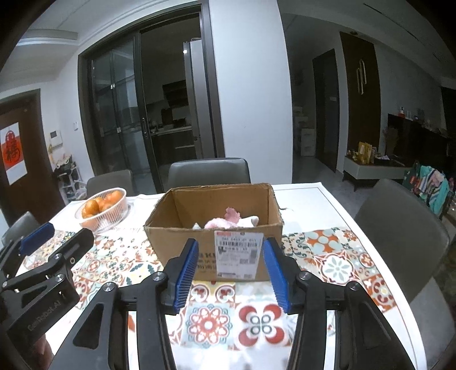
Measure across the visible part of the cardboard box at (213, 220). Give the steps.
True size ≈ 20.1 cm
Edges: (212, 185), (216, 280)
Apparent size = √((216 - 212)² + (280 - 185)²) = 95 px
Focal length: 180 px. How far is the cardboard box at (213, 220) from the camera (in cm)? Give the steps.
Distance from the camera = focal length × true size / apparent size = 180 × 20.1 / 95 = 38.1 cm
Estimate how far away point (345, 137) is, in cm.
203.5
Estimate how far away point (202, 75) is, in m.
1.262
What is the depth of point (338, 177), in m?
2.381
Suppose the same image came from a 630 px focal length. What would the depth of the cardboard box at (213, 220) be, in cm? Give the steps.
Distance from the camera = focal length × true size / apparent size = 630 × 20.1 / 95 = 133.3 cm
